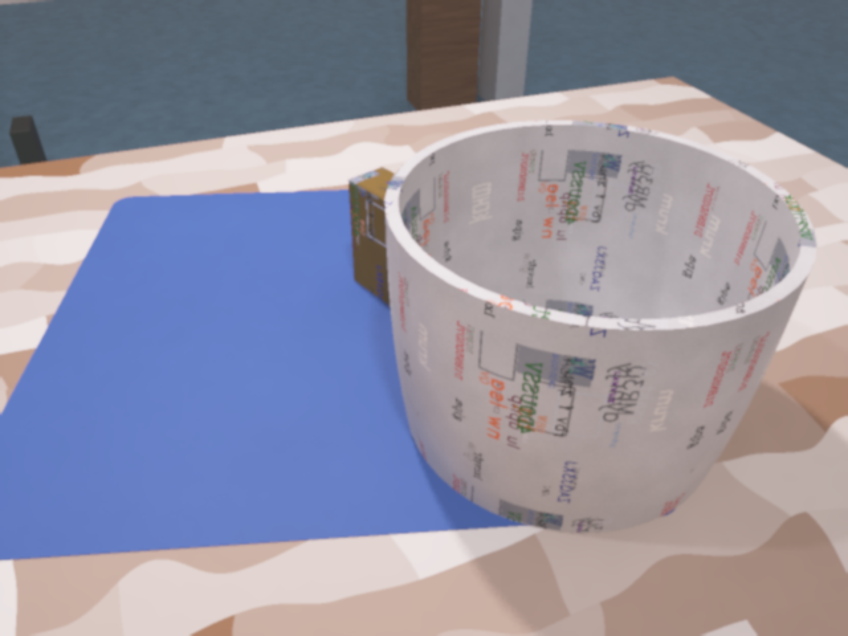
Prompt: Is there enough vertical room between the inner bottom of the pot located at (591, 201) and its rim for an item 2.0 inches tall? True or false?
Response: True

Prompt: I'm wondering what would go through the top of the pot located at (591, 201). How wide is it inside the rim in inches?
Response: ~5.5 inches

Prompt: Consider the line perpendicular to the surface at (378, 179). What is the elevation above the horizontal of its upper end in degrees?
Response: ~90°

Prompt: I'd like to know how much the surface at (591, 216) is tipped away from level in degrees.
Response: ~87°

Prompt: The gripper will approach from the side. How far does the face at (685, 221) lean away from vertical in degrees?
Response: ~2°

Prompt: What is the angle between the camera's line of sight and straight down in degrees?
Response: ~52°

